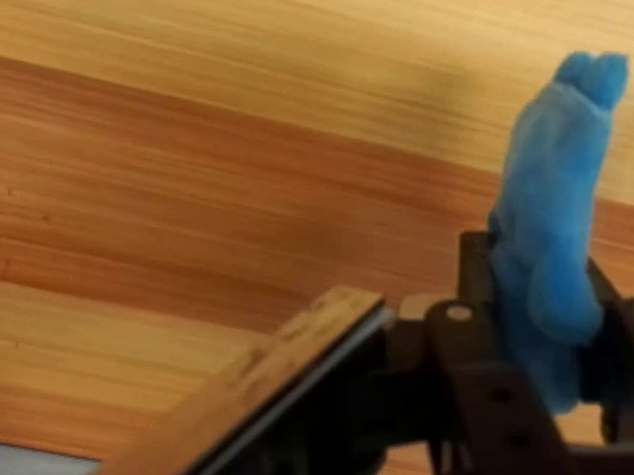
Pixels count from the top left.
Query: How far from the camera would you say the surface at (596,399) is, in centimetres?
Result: around 13.1 centimetres
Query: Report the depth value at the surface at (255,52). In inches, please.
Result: around 7.8 inches
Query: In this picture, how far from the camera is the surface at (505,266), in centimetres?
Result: around 14.0 centimetres
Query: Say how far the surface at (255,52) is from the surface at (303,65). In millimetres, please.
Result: around 13 millimetres
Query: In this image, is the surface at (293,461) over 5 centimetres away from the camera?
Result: yes
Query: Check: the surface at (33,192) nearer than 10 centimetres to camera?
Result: no
